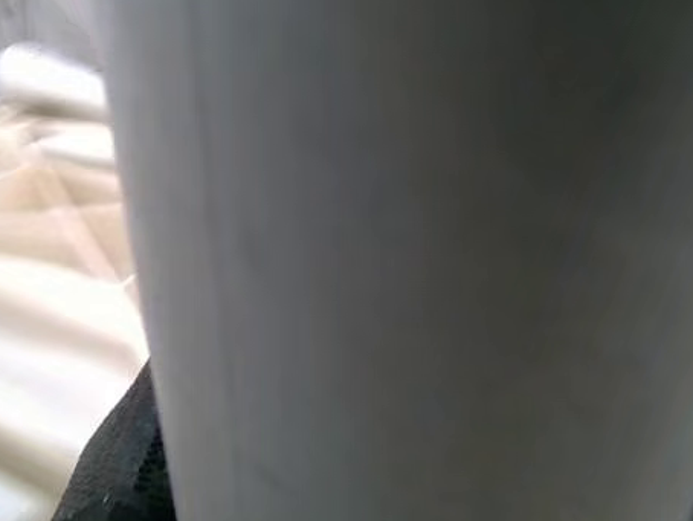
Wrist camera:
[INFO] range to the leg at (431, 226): 5.3 centimetres
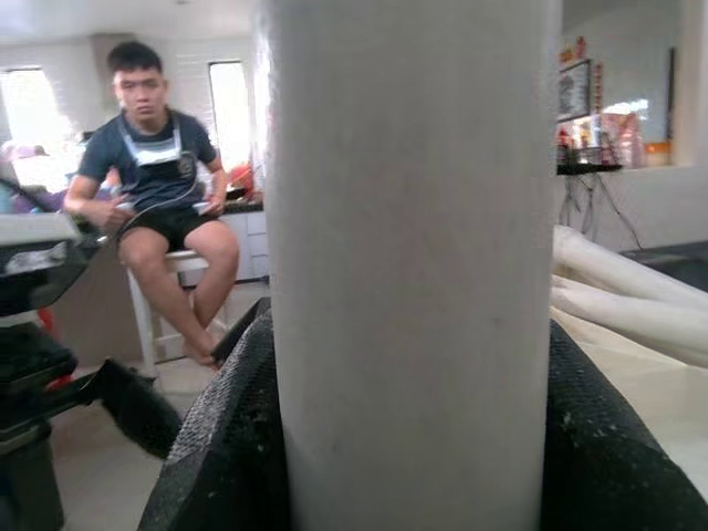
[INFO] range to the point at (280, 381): 6.1 centimetres
